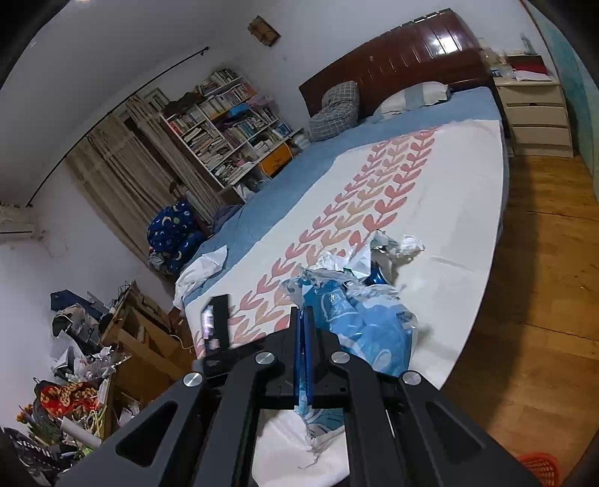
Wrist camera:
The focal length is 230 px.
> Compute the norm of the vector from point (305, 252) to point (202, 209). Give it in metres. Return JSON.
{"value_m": 2.028}
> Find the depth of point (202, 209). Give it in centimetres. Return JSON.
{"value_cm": 230.9}
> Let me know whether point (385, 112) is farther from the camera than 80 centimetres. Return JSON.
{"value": true}
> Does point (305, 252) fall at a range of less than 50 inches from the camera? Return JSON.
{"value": true}
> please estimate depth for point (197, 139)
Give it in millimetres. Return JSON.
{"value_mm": 1968}
